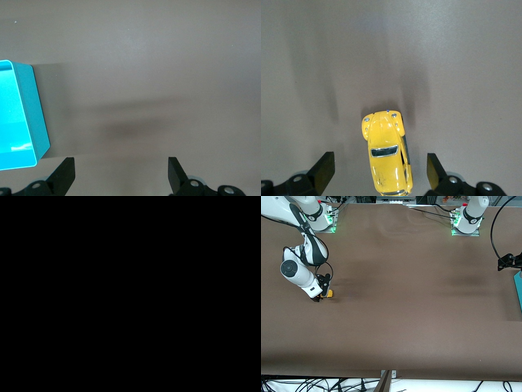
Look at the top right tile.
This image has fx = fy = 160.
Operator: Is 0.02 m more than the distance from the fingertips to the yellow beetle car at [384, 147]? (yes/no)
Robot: yes
